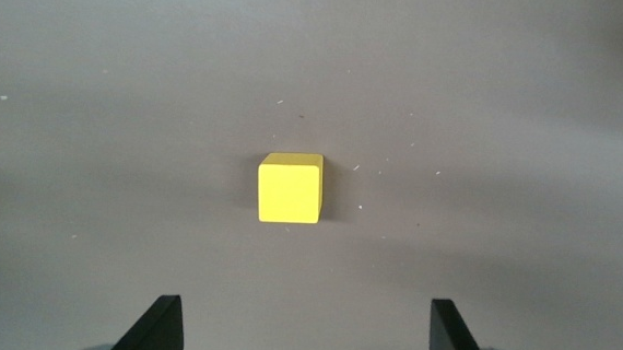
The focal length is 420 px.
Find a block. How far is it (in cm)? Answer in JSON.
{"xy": [290, 189], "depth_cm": 34.5}
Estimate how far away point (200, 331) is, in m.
0.436
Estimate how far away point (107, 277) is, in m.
0.430
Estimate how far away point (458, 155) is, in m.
0.380
